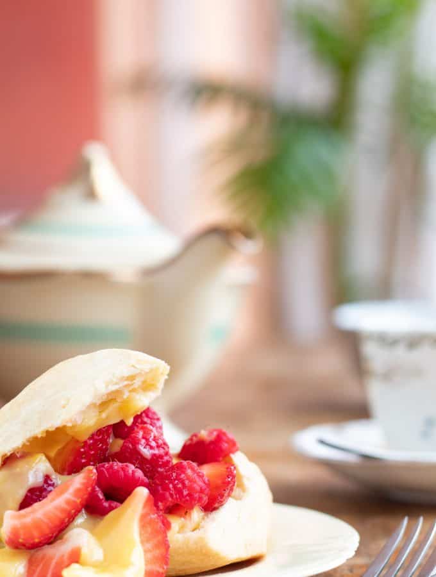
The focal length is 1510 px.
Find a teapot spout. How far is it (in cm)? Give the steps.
Pixel: (215, 249)
Edge pixels: (162, 266), (257, 235)
Apparent size = √((257 − 162)² + (266 − 235)²) = 100 px
Real size ≈ 6.0 cm
Depth = focal length × real size ÷ apparent size = 1510 × 6.0 ÷ 100 = 90.6 cm
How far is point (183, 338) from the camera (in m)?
0.94
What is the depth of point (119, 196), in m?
1.02
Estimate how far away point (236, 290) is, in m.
1.00
